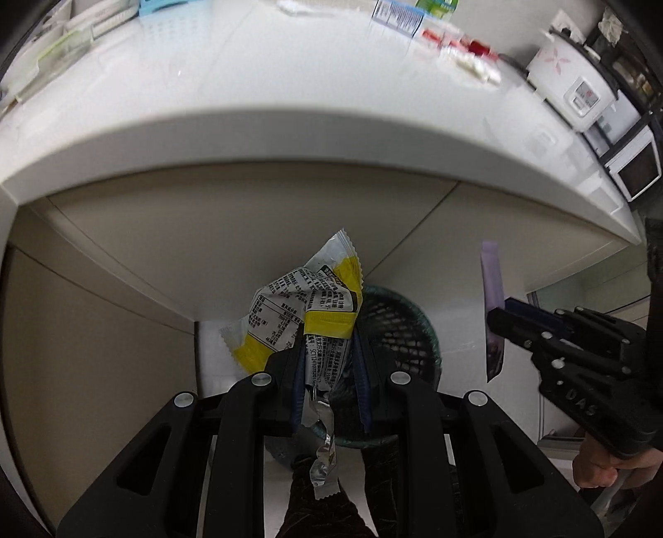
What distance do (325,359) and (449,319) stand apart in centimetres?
103.5

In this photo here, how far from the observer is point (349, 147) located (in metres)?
0.134

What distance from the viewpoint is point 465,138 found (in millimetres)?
128

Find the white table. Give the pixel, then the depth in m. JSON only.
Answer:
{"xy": [289, 83], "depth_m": 0.112}

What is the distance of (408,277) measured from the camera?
1.584ft

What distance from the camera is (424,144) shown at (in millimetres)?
132

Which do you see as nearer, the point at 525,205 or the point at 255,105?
the point at 255,105

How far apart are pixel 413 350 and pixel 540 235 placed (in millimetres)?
323

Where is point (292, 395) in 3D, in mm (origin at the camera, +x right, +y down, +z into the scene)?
(-12, 39, 73)

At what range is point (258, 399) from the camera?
0.221 ft

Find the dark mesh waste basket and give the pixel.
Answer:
(397,323)

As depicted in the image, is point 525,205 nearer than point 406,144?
No

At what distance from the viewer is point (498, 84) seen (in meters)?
0.211

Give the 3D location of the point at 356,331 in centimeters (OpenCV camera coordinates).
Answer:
(1.2, 2.7, 11.2)

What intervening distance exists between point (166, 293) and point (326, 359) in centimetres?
44.4

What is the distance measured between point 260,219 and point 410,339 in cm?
37.3

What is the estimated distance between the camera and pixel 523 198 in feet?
0.722

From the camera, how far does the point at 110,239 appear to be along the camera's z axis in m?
0.208

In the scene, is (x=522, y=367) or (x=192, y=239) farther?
(x=522, y=367)
